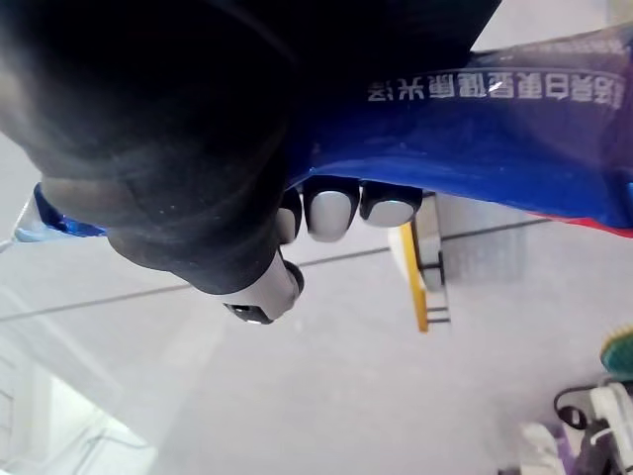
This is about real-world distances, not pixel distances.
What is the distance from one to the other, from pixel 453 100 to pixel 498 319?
0.681 metres

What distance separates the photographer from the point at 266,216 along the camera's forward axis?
0.065m

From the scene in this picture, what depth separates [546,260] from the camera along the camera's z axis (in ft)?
1.689

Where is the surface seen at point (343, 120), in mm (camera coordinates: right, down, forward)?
(9, -32, 75)

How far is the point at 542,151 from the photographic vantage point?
0.261ft

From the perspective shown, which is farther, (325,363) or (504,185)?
(325,363)

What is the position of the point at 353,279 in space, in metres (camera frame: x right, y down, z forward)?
(0.094, 0.064, 0.610)

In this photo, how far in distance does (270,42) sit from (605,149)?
3.80 inches

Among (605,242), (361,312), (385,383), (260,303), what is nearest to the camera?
(260,303)

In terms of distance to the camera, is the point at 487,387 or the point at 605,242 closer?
the point at 605,242

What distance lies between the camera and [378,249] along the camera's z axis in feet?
1.853

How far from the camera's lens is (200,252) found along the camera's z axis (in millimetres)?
65

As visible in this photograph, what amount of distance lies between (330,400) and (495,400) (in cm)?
43.4

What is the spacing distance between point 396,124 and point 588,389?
0.908m

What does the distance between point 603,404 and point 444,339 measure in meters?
0.314

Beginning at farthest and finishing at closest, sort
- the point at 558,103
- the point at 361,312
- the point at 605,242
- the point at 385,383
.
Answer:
1. the point at 385,383
2. the point at 361,312
3. the point at 605,242
4. the point at 558,103

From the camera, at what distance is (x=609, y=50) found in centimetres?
6.9

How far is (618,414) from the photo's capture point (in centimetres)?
54.5

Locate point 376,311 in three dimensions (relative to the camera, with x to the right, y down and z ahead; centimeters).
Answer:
(14.9, 13.7, 64.7)

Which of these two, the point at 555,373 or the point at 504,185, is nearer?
the point at 504,185

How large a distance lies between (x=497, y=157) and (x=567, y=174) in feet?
0.071

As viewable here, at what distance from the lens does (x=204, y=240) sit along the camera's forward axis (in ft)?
0.205

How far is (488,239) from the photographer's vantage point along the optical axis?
1.709ft
